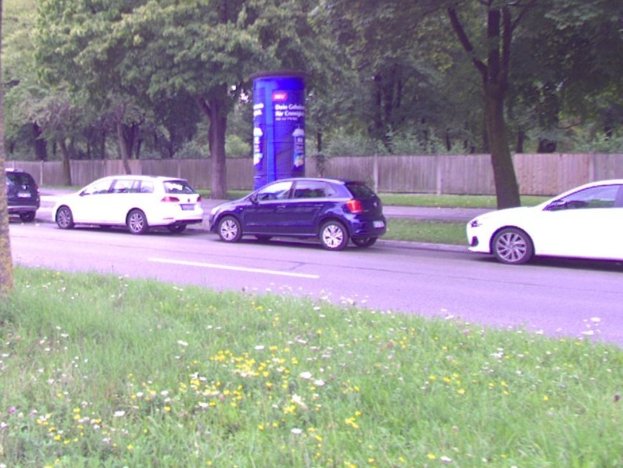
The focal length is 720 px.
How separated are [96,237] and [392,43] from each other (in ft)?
28.2

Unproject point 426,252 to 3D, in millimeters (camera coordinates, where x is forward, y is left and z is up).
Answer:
(15569, -2250, -335)

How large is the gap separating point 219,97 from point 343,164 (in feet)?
41.6

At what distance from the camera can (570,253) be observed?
12942mm

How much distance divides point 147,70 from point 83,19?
10.3 feet

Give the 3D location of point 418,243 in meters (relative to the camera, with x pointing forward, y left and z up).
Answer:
(16.25, -2.19, -0.16)

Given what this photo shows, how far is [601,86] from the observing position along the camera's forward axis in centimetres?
2139

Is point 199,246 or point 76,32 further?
point 76,32

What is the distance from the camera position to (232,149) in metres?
41.9

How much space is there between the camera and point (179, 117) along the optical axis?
31461 mm

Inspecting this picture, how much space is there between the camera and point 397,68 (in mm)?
39020

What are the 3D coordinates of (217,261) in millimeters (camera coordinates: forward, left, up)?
(12104, 1582, -455)

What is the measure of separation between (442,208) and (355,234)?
10452 mm

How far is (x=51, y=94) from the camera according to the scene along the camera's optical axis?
39.3 metres

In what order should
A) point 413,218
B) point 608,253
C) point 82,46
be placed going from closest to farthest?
point 608,253 → point 413,218 → point 82,46

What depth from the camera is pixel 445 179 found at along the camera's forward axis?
3559 centimetres

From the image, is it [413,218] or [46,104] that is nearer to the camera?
[413,218]

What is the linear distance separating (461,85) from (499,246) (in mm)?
36476

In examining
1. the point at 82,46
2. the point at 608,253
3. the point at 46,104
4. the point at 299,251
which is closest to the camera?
the point at 608,253

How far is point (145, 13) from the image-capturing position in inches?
850

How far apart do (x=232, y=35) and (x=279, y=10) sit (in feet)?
9.37

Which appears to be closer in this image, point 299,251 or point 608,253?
point 608,253

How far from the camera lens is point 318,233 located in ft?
48.9
